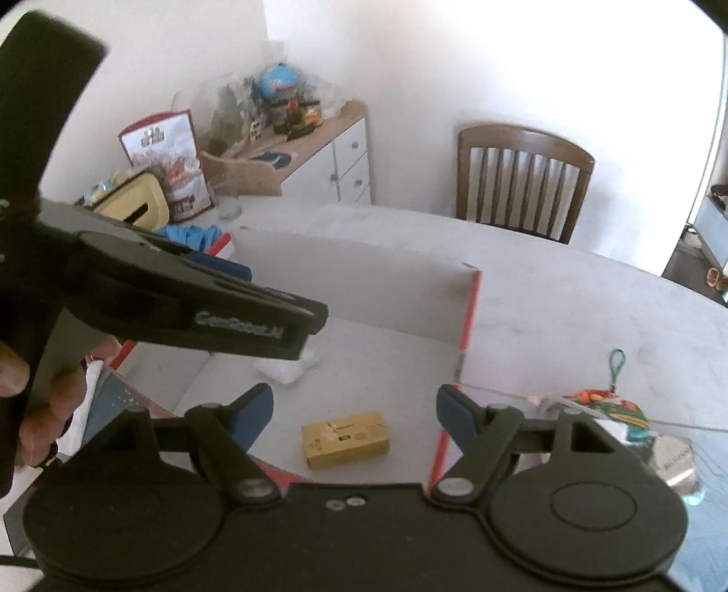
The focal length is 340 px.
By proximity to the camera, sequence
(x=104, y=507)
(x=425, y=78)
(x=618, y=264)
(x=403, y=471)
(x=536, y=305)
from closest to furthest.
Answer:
(x=104, y=507) → (x=403, y=471) → (x=536, y=305) → (x=618, y=264) → (x=425, y=78)

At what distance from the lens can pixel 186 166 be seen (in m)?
0.547

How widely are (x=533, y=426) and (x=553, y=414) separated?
8.82 inches

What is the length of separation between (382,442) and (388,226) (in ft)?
1.186

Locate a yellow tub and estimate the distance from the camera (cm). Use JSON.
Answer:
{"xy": [137, 201], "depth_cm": 49.0}

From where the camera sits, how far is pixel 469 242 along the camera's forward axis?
0.485 metres

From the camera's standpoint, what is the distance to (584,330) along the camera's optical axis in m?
0.355

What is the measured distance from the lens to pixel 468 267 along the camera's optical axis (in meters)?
0.281

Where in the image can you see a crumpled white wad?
[289,367]

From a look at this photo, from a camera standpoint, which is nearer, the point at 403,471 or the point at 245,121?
the point at 403,471

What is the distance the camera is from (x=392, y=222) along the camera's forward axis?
53.8 cm

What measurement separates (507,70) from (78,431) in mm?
1281

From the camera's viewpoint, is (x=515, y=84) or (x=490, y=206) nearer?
(x=515, y=84)

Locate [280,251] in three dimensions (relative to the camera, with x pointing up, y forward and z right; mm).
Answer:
(65, 358, -83)

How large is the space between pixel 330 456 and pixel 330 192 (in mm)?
783

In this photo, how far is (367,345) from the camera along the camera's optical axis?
36.6 centimetres

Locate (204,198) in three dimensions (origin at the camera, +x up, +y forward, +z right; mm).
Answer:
(228, 612, -311)

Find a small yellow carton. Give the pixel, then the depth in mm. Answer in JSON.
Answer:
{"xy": [346, 440], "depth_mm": 261}

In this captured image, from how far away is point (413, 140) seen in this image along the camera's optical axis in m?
1.054

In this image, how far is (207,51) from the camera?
0.680 meters
